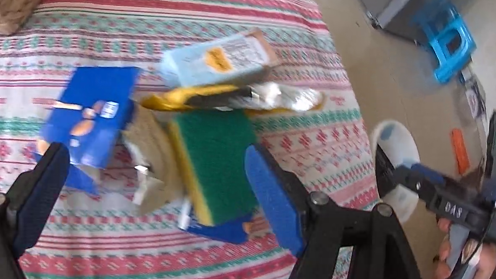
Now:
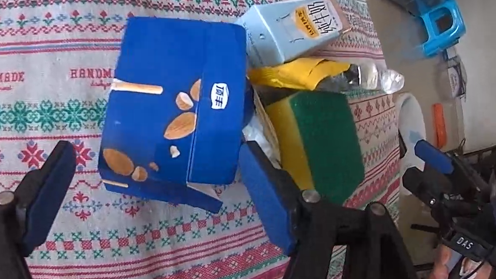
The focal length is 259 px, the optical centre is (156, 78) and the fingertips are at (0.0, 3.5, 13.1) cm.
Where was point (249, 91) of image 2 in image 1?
[129, 108]
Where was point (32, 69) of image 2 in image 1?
[11, 97]
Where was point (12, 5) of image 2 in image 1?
[4, 56]
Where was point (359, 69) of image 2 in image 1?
[255, 92]
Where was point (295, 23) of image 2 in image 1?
[204, 61]
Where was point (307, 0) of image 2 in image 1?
[227, 41]
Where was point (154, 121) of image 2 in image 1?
[68, 126]
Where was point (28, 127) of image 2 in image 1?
[3, 132]
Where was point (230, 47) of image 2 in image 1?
[125, 80]
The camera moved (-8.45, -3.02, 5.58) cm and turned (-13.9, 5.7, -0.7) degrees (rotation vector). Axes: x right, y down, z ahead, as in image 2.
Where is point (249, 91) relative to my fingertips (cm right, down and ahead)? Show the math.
In image 1: (129, 108)
Lens distortion: small
Without the rotation = (129, 108) rotated by (13.9, -5.7, 0.7) degrees = (102, 44)
Parallax in x = 102 − 249 = -147 px
Pixels from centre = 102 − 156 = -54 px
Depth = (focal length × move right − pixels from centre × move ahead) / parallax = (259 × (-8.45) − (-54) × 5.58) / (-147) = (-2188.55 − (-301.32)) / (-147) = -1887.23 / (-147) = 12.8 cm
Right of the camera ≈ 4.8 cm
Down from the camera ≈ 0.7 cm
Offset = (right, down, depth) − fingertips = (4.8, 0.7, 12.8) − (0.0, 3.5, 13.1) = (4.8, -2.8, -0.3) cm
Would closing now pinch that exact spot? no
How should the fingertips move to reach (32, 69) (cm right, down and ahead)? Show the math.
In image 1: (11, 97)
Lens distortion: too large to triangulate
Depth ≈ 15.0 cm
Right of the camera ≈ -7.8 cm
Down from the camera ≈ -0.5 cm
Offset = (right, down, depth) − fingertips = (-7.8, -0.5, 15.0) − (0.0, 3.5, 13.1) = (-7.8, -4.0, 1.9) cm
Would closing now pinch that exact spot? no
